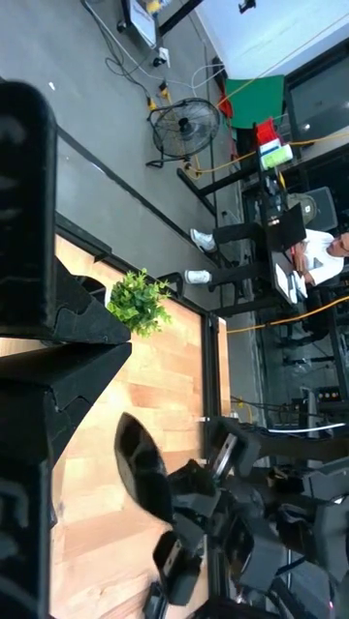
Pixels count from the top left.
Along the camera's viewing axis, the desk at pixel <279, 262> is 2.06 m out.
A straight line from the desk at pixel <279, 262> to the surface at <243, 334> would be 1.14 m long.
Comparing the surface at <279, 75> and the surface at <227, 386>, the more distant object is the surface at <279, 75>.
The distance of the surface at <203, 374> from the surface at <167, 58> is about 2.67 m.
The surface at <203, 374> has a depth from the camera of 0.88 m.
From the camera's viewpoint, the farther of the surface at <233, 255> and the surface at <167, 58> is the surface at <233, 255>.
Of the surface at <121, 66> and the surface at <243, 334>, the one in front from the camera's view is the surface at <121, 66>.
